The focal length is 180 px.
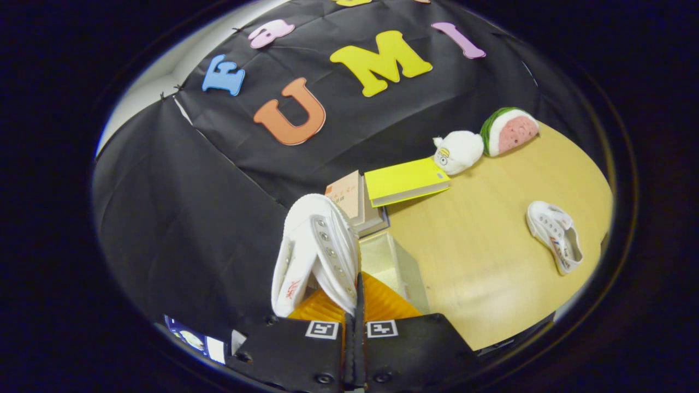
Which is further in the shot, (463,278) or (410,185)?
(410,185)

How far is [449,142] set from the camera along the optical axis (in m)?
0.512

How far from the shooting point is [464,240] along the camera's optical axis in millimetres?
372

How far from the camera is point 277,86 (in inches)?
21.66

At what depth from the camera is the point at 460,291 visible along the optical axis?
0.934 ft

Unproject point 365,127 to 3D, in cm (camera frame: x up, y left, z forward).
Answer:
(35.6, -4.7, 68.9)

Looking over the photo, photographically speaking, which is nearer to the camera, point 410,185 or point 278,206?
point 410,185

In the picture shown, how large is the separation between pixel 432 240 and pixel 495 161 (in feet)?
1.349

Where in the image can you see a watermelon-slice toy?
(510, 131)

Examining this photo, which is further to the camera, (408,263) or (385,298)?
(408,263)

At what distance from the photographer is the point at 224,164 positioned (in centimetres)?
72.3

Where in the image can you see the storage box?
(392, 265)

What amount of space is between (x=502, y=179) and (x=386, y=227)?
438mm

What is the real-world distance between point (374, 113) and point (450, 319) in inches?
32.24

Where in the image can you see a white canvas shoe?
(317, 251)

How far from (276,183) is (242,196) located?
21.4 centimetres

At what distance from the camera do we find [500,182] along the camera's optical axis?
1.314 ft

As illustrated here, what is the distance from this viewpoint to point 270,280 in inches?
29.23

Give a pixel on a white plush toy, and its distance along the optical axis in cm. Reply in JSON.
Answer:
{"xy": [458, 152], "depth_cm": 48.3}

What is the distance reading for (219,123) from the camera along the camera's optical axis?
0.628m

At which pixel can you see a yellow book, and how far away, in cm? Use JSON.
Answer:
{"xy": [407, 180], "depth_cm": 55.9}

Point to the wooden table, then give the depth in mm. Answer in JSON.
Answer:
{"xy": [491, 262], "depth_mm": 287}

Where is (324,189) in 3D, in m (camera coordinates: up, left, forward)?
(0.068, 0.159, 0.923)
